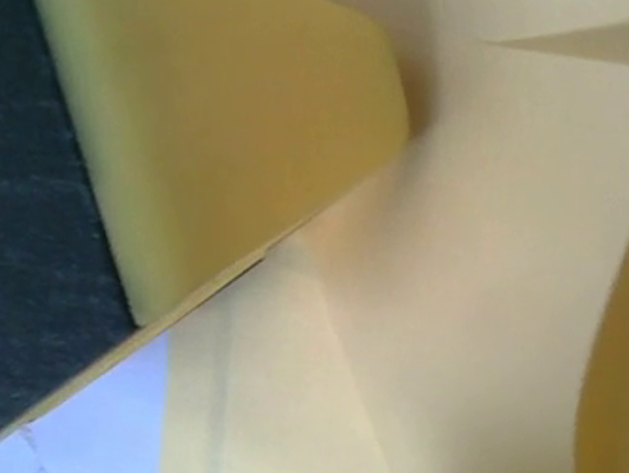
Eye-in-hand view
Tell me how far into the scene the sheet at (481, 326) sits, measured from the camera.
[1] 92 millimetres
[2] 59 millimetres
1
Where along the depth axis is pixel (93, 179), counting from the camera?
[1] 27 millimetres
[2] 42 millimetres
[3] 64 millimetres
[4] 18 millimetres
3
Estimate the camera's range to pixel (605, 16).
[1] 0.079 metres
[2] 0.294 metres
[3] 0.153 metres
1
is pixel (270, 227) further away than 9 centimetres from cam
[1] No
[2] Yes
1
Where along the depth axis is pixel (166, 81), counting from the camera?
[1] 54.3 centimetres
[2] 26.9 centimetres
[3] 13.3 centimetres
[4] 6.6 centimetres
4
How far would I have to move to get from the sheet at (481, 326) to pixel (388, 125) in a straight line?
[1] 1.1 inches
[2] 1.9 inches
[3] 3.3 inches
1
